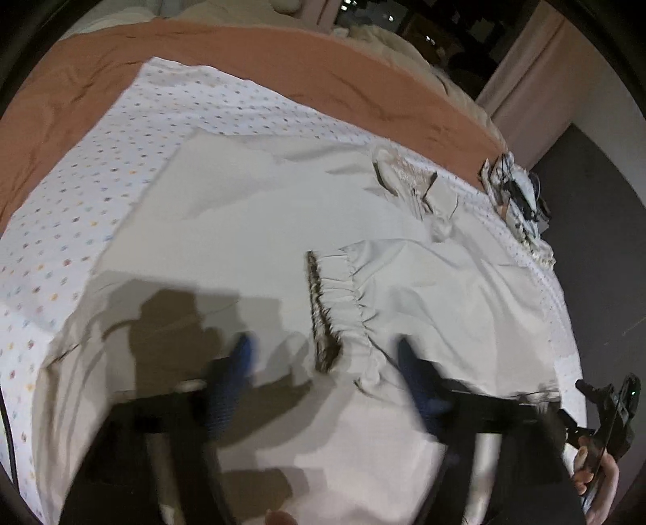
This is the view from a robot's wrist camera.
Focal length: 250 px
I want to know how far the point at [161, 353] is from the camera. [centimeters]
roughly 14 cm

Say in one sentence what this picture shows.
A pale garment is spread out on a bed with a patterned white sheet, with a gripper's dark jaws in the foreground.

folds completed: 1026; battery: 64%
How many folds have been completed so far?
So far, 1026 folds have been completed.

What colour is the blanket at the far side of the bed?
Rusty orange

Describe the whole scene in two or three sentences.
A cream garment with a gathered, elastic-looking edge lies on a white sheet with small coloured marks, and one part of it is folded across the middle. Behind it are an orange-brown blanket and a pinkish curtain. Dark gripper jaws reach in from the bottom, and a hand holding a black device shows at the right edge.

